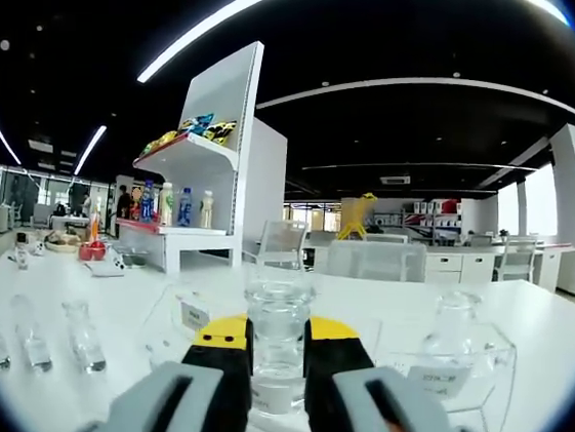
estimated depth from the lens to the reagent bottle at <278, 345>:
0.10 m
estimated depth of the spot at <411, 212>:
5.25 m
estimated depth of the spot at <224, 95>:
1.10 m
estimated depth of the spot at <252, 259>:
1.92 m
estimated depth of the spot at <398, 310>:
0.46 m
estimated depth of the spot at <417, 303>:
0.49 m
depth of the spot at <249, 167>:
3.01 m
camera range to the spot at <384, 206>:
5.62 m
